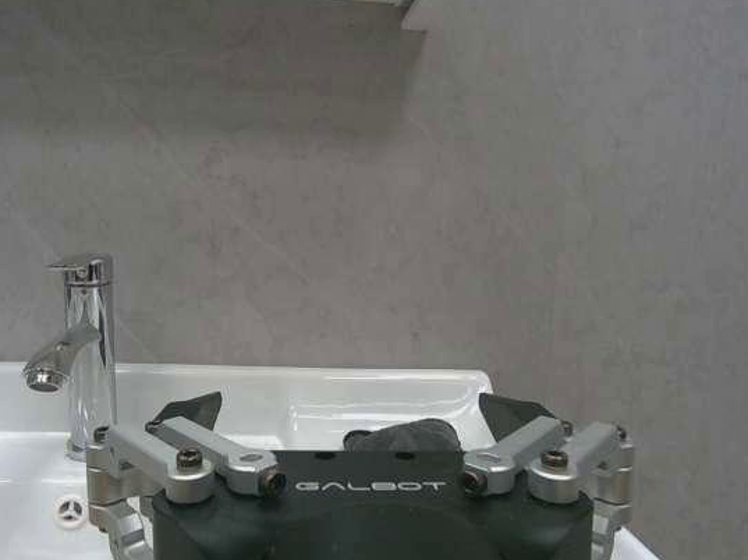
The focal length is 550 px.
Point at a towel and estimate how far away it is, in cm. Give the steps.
Position in the image: (403, 438)
Opposite edges: (347, 435), (457, 435)
Apparent size = 457 - 347 = 110 px
Actual size ≈ 10.6 cm
Depth = focal length * actual size / apparent size = 550 * 10.6 / 110 = 53.0 cm
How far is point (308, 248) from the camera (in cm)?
58.5
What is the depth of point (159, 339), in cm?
58.3
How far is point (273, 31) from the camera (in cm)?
55.4
